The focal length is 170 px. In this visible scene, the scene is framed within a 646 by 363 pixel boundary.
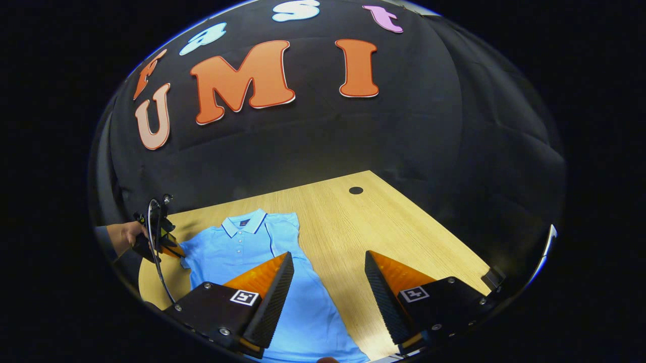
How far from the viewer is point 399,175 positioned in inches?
27.88

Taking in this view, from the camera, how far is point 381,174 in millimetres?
725

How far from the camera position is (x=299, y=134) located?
0.516m

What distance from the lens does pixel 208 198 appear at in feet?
1.870

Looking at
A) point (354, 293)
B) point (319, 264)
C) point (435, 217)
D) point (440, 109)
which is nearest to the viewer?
point (354, 293)

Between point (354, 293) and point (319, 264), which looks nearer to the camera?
point (354, 293)

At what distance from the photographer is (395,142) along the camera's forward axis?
2.033 feet

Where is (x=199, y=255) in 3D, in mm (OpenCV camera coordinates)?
(-363, 231, 325)

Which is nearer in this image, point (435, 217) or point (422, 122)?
point (422, 122)

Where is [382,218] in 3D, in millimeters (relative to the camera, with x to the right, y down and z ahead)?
(167, 104, 431)

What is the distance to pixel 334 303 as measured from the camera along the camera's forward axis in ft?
0.732

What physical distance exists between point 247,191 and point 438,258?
0.687 meters

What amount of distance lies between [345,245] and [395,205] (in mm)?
228

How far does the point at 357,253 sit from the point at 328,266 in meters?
0.074

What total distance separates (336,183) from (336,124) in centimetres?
26.3

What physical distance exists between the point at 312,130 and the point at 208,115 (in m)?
0.368

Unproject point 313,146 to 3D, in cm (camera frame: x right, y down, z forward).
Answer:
(-3.7, -15.9, 56.0)

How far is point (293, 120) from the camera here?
0.477 metres

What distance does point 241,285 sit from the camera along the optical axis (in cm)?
7.9

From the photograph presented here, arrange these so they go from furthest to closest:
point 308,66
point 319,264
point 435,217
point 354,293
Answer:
point 435,217 > point 308,66 > point 319,264 > point 354,293

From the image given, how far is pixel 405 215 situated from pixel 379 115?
1.335 ft

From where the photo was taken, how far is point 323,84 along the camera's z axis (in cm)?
41.8

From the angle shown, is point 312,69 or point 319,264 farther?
point 312,69
